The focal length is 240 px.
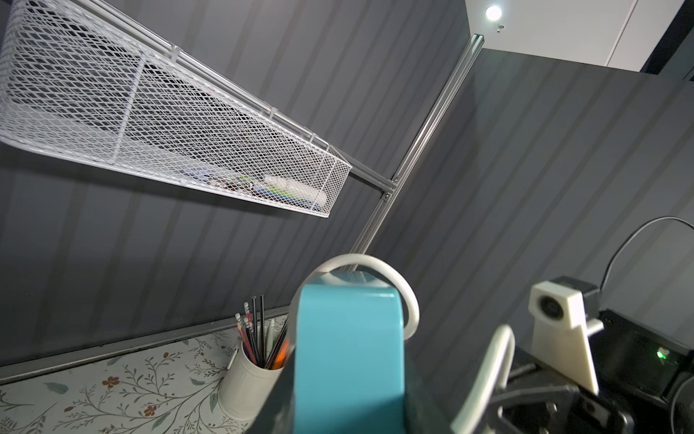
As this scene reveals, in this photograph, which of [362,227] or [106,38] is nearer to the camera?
[106,38]

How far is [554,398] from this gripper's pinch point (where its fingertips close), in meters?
0.22

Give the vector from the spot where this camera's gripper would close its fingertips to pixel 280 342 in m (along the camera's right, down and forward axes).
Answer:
(-0.126, 0.172, 0.366)

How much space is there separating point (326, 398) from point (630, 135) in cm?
82.6

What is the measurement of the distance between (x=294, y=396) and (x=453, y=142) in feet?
2.67

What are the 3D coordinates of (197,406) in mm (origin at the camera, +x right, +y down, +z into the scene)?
(-253, 299, 410)

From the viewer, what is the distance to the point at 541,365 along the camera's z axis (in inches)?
8.97

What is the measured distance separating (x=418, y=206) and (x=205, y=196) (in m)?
0.61

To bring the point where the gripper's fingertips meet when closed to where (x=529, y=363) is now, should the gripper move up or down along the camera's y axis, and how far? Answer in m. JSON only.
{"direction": "down", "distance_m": 0.080}

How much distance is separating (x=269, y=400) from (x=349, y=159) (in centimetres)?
57.5

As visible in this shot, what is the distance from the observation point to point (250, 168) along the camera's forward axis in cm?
40.6

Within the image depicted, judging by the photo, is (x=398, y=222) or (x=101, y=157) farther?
(x=398, y=222)

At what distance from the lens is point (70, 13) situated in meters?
0.22

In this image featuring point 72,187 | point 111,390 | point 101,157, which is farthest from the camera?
point 111,390

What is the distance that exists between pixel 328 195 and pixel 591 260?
0.61 meters

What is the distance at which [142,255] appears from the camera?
40.4 centimetres

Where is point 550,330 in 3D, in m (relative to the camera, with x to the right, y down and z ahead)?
(0.187, 0.098, 0.223)

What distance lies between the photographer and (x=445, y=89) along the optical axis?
30.10 inches

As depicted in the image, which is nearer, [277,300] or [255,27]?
[255,27]

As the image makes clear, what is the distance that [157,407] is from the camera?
1.250ft

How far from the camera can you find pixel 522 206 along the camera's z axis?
639mm

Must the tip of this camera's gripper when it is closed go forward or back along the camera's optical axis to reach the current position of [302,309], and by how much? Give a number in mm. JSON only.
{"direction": "back", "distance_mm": 25}

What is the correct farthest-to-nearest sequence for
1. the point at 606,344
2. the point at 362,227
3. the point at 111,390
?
1. the point at 362,227
2. the point at 111,390
3. the point at 606,344

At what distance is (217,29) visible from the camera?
1.065 feet

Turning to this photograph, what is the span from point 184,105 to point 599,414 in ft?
1.67

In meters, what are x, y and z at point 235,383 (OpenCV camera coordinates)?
(-0.189, 0.264, 0.412)

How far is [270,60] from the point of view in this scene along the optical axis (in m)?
0.39
